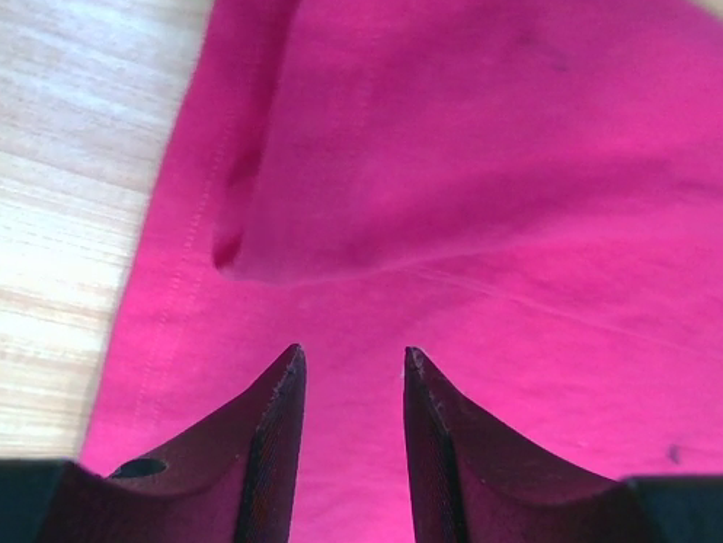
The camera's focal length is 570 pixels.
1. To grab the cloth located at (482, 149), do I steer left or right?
right
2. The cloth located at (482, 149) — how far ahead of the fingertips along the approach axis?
5.5 cm
